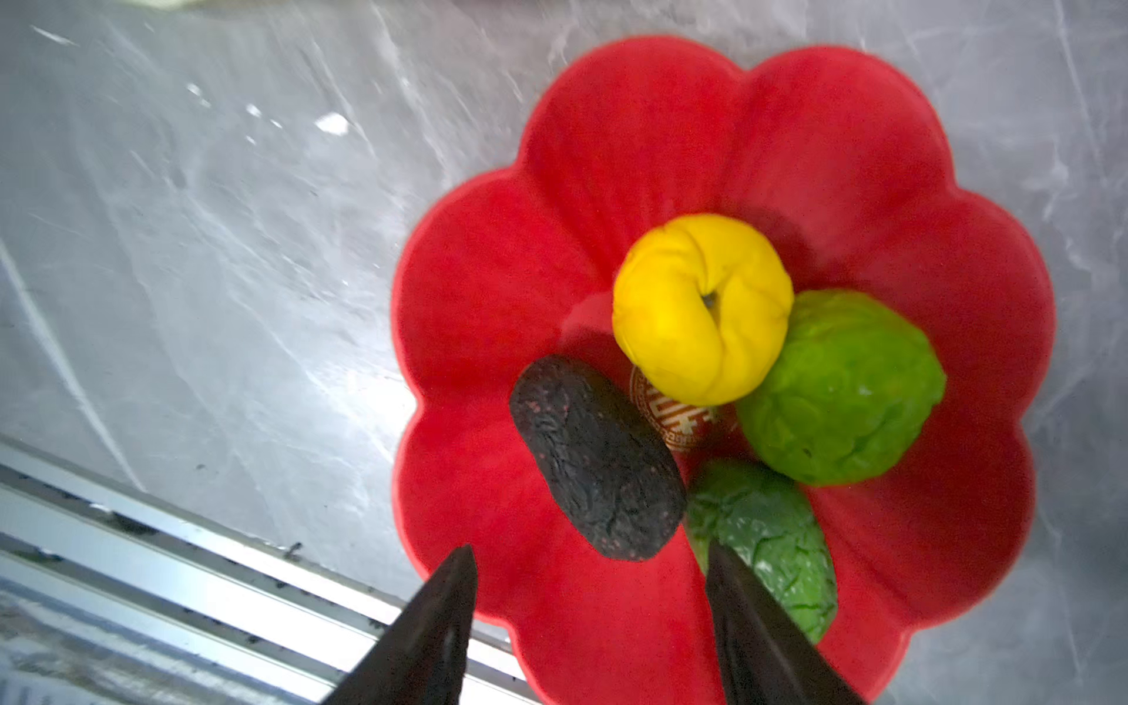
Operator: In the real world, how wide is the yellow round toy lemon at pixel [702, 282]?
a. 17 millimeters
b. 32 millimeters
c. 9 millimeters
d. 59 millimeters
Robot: d.
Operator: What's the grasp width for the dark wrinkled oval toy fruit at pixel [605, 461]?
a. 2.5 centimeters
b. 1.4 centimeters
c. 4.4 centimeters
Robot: c.
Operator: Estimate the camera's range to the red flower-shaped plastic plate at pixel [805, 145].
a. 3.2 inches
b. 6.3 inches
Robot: b.
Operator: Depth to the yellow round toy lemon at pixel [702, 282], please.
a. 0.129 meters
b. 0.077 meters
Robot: a.
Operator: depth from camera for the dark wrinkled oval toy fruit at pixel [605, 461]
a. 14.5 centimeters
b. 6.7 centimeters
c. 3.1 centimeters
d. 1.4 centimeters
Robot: a.
